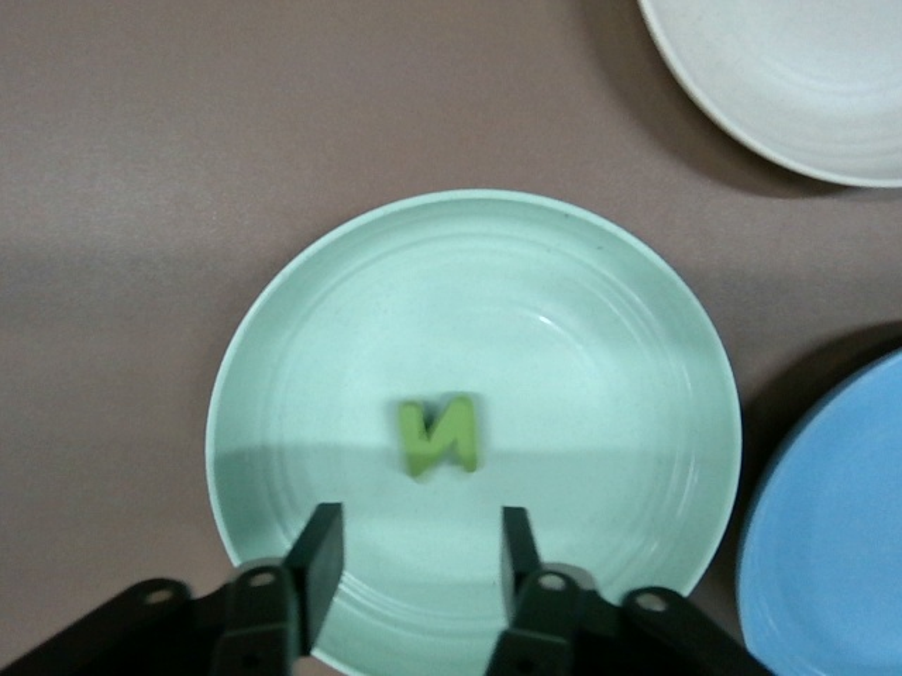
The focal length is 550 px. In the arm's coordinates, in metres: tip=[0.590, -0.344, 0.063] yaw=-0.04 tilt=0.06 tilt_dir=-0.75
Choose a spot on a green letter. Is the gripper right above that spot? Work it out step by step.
Green letter: at (440, 434)
Spot straight below the gripper: (423, 475)
Gap right in the image ≈ 0.008 m
Gap up in the image ≈ 0.021 m
Image right, in the arm's axes = (cos(yaw), sin(yaw)) = (cos(-0.04), sin(-0.04)) = (0.999, -0.040)
Image up, in the arm's axes = (-sin(yaw), cos(yaw)) = (0.040, 0.999)
Move = gap right × image right + gap up × image up = 0.008 × (0.999, -0.040) + 0.021 × (0.040, 0.999) = (0.009, 0.021) m
Goal = tip + move = (0.590, -0.344) + (0.009, 0.021) = (0.599, -0.323) m
Distance to move = √(0.009² + 0.021²) = 0.023 m
Lined up (within 0.02 m)? 0.023 ≥ 0.02, so no
